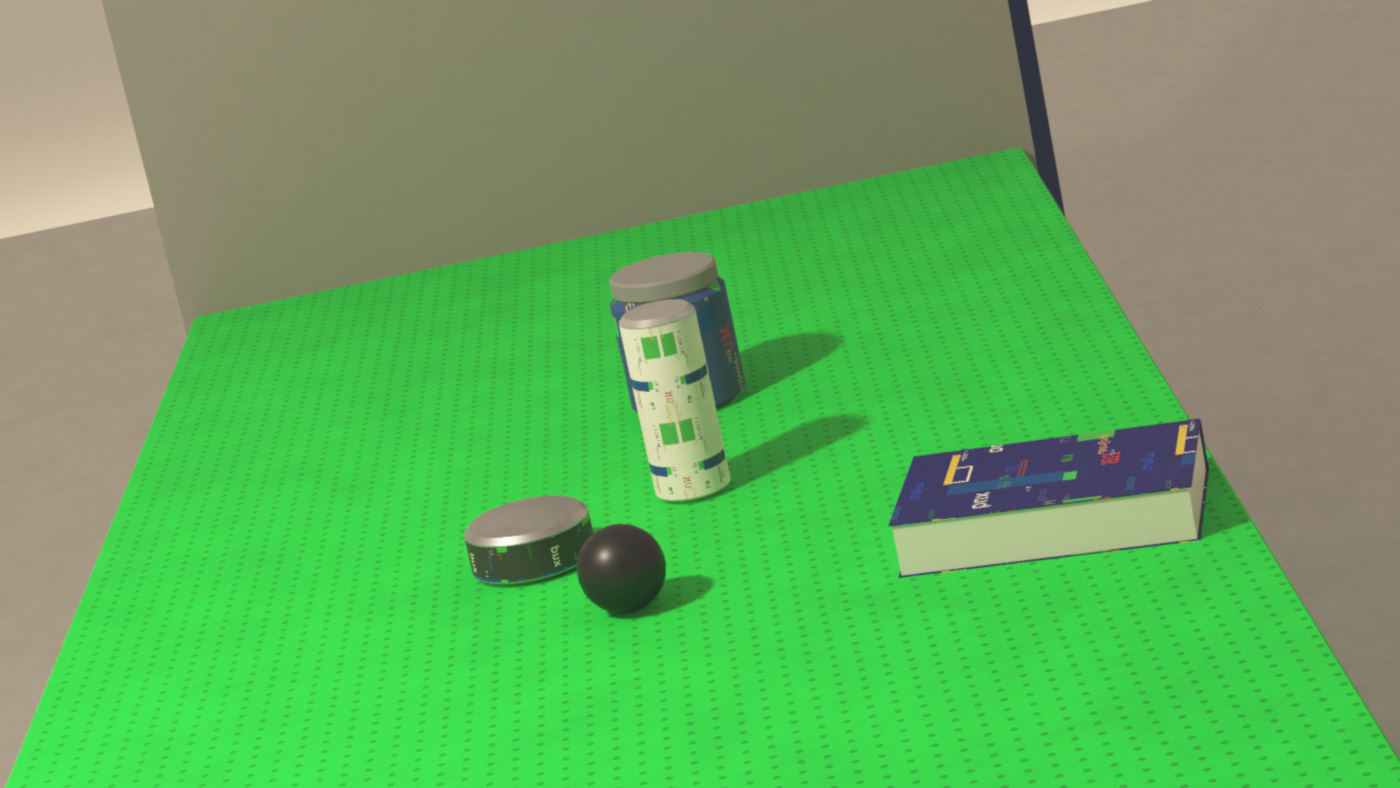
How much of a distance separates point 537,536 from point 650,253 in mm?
836

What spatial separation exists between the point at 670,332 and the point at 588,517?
0.459 ft

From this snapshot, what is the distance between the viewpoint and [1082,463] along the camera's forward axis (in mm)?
2147

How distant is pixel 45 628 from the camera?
4376mm

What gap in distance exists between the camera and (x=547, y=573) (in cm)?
224.3

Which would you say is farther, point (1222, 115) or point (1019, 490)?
point (1222, 115)

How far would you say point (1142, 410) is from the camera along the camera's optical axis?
2.338 meters

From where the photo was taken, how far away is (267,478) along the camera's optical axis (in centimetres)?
260.8

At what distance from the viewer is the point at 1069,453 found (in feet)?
7.122

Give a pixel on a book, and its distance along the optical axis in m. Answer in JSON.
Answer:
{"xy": [1052, 498], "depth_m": 2.096}

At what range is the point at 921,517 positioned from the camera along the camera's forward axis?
2.111m

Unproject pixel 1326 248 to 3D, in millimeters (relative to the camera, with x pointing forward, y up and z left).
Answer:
(4852, 207, -893)

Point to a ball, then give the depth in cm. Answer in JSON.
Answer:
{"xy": [621, 568], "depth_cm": 212.6}

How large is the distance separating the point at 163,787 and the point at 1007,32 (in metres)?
1.361

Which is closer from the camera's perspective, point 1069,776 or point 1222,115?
point 1069,776

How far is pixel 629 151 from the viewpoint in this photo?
10.271 feet

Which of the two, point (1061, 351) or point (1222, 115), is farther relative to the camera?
point (1222, 115)

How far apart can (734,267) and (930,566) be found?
85.5 cm

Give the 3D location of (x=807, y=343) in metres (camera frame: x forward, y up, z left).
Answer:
(2.663, 0.039, -0.084)
